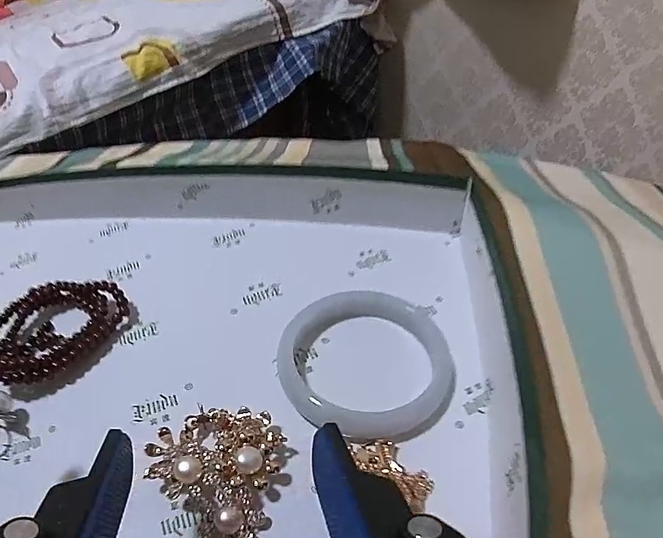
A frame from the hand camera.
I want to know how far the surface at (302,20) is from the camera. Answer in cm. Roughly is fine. It's about 72 centimetres away.
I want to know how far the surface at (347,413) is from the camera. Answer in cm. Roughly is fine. It's roughly 16 centimetres from the lens.
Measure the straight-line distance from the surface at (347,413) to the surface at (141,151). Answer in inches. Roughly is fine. roughly 12 inches
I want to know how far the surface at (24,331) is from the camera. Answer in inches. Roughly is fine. 7 inches, roughly.
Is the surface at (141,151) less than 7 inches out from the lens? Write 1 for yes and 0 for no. 0
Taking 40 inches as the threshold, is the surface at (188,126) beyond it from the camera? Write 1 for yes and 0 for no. 0
